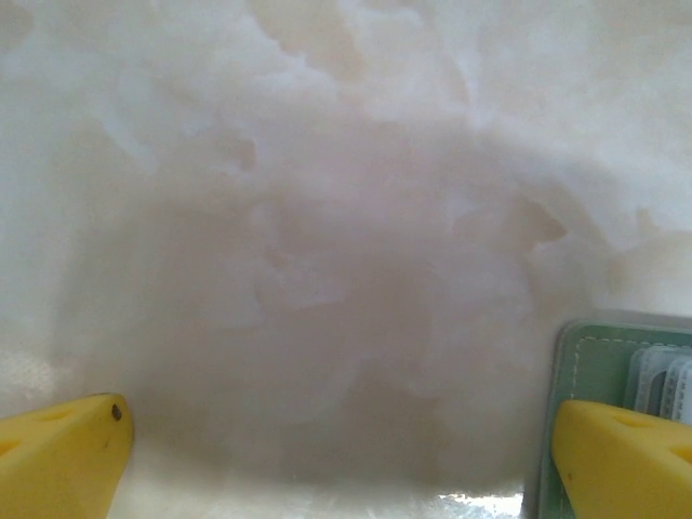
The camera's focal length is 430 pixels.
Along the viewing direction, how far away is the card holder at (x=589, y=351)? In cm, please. The camera is 9.4 cm from the card holder at (x=589, y=351).
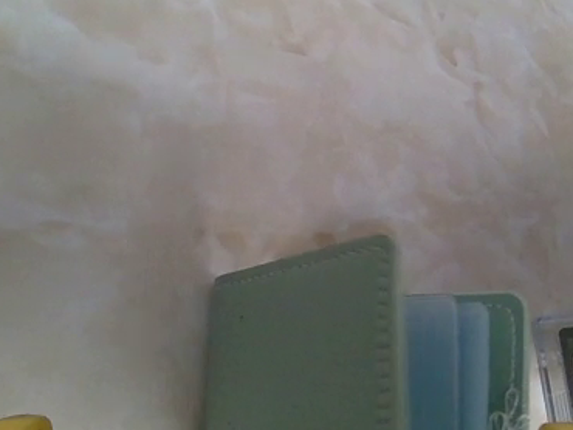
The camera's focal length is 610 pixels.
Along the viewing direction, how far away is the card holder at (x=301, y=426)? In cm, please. The camera is 13.0 cm from the card holder at (x=301, y=426).
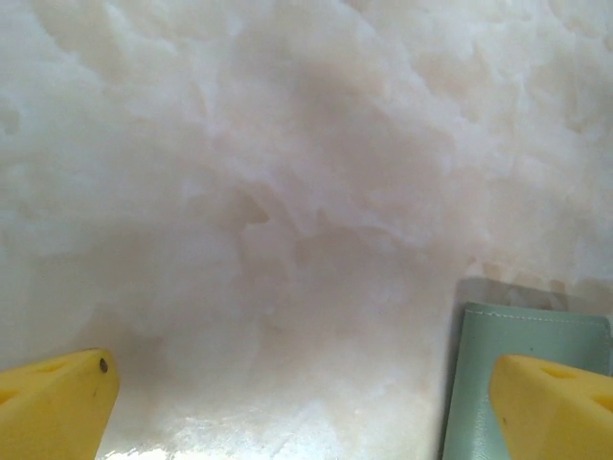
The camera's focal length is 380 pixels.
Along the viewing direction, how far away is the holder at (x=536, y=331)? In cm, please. The camera is 13.5 cm from the holder at (x=536, y=331).
